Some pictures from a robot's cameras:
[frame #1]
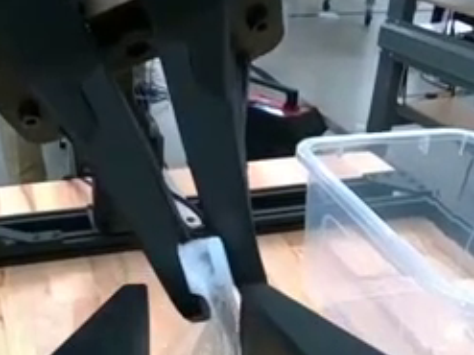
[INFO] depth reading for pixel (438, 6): 2.239 meters.
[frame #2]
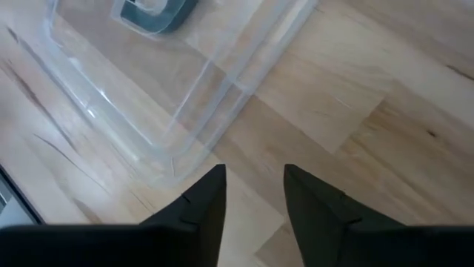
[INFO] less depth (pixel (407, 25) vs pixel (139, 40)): Pixel (407, 25).
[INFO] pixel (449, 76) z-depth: 0.099 meters.
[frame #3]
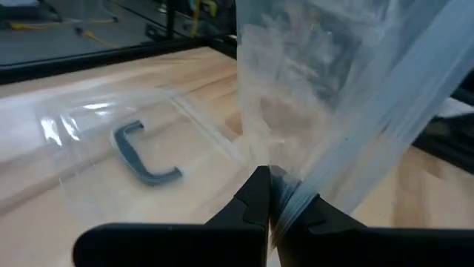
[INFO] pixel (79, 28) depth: 2.541 meters.
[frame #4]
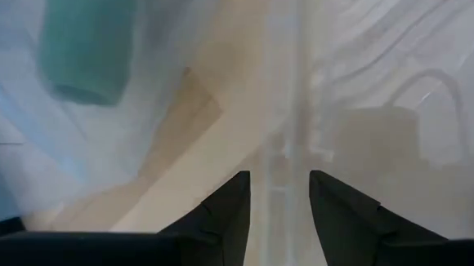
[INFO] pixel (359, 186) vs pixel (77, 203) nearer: Pixel (359, 186).
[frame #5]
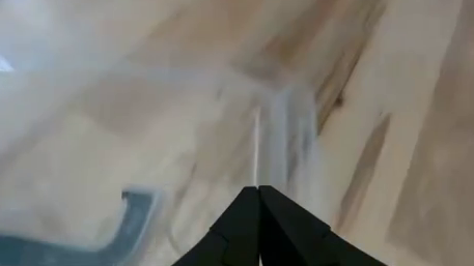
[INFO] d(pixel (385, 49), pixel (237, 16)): 0.113 meters.
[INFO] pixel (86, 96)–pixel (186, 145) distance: 0.069 meters.
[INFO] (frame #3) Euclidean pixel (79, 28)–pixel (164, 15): 1.391 meters.
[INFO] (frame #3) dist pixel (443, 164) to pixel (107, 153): 0.546 meters.
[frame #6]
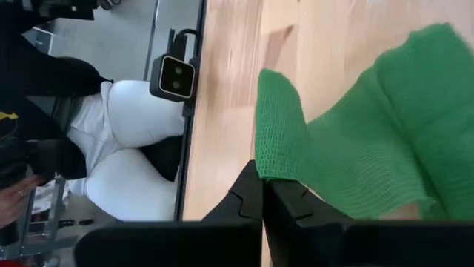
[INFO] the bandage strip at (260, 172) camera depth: 0.089 meters.
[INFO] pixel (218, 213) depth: 0.062 meters.
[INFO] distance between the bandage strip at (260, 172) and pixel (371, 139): 0.100 meters.
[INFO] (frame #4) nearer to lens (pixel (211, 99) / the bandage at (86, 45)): Pixel (211, 99).
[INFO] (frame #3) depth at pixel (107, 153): 0.267 meters.
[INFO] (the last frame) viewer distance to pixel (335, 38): 0.191 meters.
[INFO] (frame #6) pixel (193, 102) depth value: 0.306 meters.
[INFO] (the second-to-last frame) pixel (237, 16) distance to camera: 0.257 meters.
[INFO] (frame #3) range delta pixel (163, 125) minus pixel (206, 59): -0.232 meters.
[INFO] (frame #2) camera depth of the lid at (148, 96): 0.165 meters.
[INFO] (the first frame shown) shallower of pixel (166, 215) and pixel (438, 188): Pixel (166, 215).
